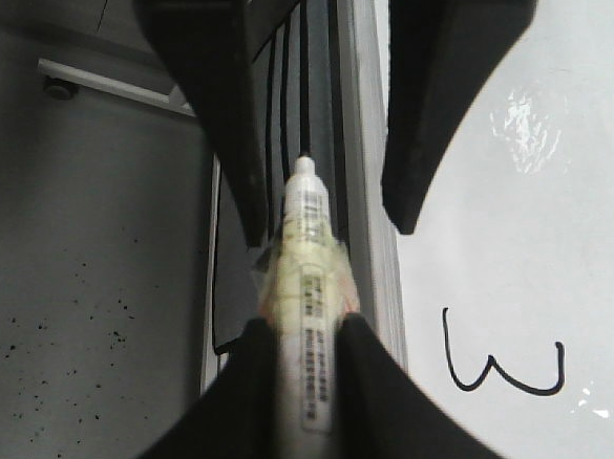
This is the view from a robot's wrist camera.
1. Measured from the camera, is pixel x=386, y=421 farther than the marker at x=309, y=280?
no
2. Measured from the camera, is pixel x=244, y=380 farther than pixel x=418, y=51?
no
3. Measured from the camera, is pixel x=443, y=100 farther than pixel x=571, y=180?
no
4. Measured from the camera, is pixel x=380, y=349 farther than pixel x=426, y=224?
no
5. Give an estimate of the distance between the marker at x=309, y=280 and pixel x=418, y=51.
0.062 m
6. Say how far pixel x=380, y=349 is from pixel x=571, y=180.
0.274 m
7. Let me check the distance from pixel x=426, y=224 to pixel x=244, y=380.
0.284 m
